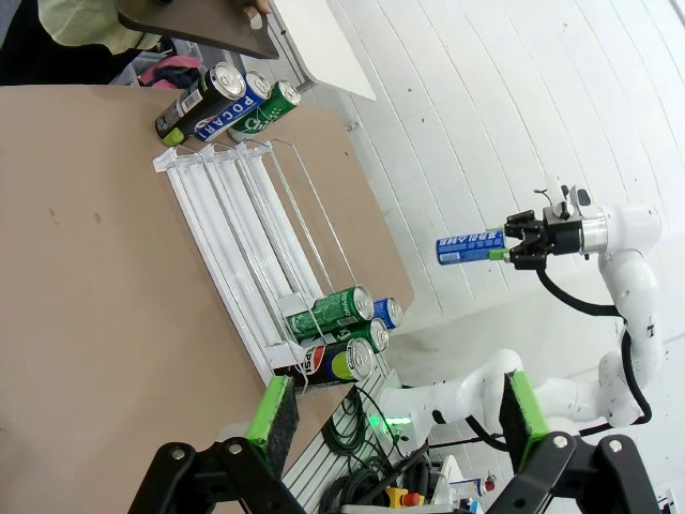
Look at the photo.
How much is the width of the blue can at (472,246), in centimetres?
My estimate is 4.7 cm.
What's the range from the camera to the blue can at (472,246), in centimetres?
Estimated at 67.9 cm.
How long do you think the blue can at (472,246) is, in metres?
My estimate is 0.125 m.
